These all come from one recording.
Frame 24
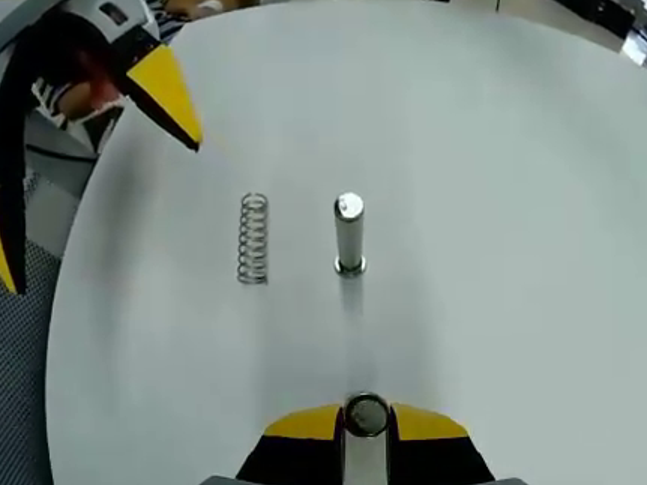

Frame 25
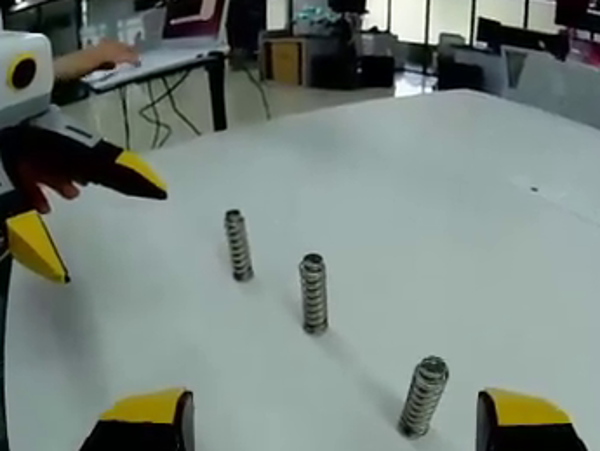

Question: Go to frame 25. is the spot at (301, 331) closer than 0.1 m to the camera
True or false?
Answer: false

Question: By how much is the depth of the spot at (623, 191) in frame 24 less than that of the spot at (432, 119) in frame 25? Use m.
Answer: 0.518 m

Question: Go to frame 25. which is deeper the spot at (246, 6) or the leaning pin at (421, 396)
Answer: the spot at (246, 6)

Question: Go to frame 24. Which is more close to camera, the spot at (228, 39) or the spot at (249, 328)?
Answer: the spot at (249, 328)

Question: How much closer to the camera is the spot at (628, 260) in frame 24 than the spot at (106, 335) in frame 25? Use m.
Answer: 0.084 m

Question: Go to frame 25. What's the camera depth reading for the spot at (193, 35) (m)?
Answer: 0.670 m

